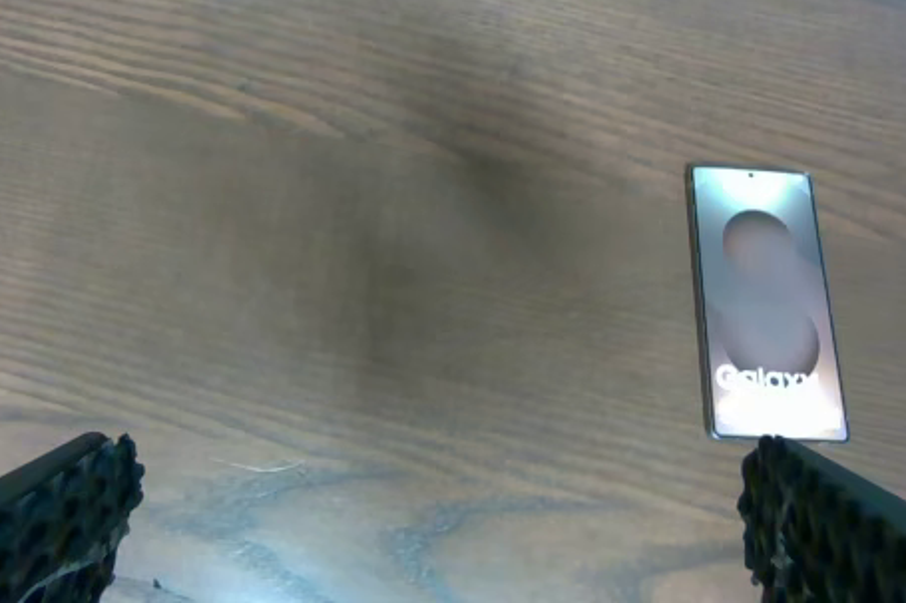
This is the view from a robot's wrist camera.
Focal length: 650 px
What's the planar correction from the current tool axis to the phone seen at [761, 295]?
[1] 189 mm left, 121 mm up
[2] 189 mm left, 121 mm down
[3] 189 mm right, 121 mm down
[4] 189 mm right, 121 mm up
[3]
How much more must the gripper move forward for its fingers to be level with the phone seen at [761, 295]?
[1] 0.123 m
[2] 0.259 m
[2]
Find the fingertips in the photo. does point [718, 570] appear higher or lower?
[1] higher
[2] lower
[2]
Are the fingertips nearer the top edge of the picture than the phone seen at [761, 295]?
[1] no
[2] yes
[1]
